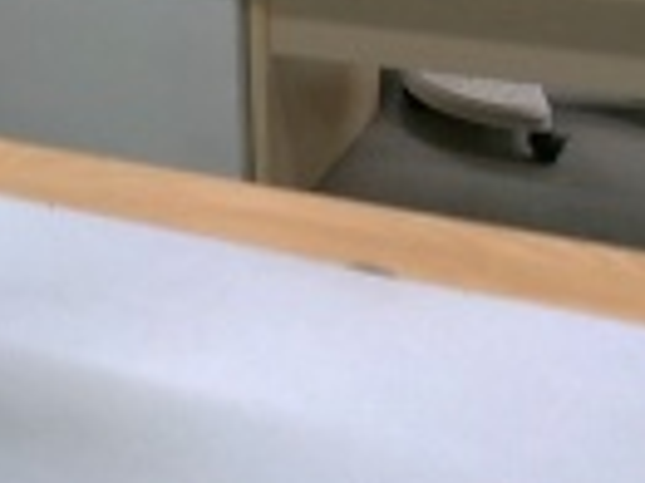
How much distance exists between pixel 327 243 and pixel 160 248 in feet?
0.279

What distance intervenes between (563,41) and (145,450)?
120.9 centimetres

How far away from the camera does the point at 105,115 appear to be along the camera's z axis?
1709 millimetres

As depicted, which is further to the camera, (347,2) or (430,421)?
(347,2)

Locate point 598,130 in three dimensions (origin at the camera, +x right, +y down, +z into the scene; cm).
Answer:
(53.9, -22.0, 214.7)

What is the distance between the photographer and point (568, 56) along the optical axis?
1.454 metres

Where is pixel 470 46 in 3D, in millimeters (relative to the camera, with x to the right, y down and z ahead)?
(202, -271, 1495)

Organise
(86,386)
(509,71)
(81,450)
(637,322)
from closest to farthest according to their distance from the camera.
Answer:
1. (81,450)
2. (86,386)
3. (637,322)
4. (509,71)

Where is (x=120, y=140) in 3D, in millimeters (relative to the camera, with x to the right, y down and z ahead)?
(-330, -165, 1721)

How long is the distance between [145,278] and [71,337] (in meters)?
0.050

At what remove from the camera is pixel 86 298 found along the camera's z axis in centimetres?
43.2

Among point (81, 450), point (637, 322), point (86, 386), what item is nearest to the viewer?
point (81, 450)

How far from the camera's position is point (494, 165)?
2.003m

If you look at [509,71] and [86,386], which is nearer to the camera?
[86,386]

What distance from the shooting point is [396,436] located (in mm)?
358

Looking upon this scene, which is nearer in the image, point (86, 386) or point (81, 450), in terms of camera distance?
point (81, 450)

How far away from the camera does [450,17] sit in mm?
1483

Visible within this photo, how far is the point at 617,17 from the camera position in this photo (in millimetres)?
1405

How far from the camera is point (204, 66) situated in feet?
5.294

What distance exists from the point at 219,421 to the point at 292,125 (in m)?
1.409

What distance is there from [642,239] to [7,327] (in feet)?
4.872

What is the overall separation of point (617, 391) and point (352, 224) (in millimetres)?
185

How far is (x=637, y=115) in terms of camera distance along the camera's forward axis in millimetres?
2210
